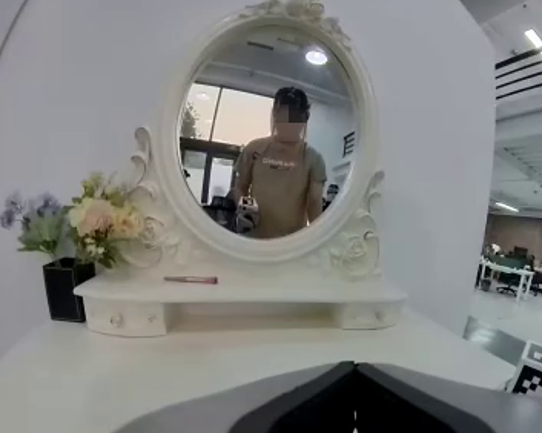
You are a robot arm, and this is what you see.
Is it the case that pixel (518, 125) lies farther from the camera than pixel (366, 254)? (Y/N) Y
How do pixel (409, 298) and pixel (446, 353) compare, which is closer to the camera? The nearer one is pixel (446, 353).
Tell me the distance from the viewpoint to pixel (335, 315). I'd say 0.531 m.
What distance separates pixel (533, 237) from the camera? That's 3.020 m.
How far off is pixel (446, 353) from pixel (518, 125)? Approximately 3.378 m.
In this picture, how far from the camera is pixel (226, 204)? 0.605 m, roughly.
Please give distance of pixel (533, 237) from pixel (366, 254). 6.043 m
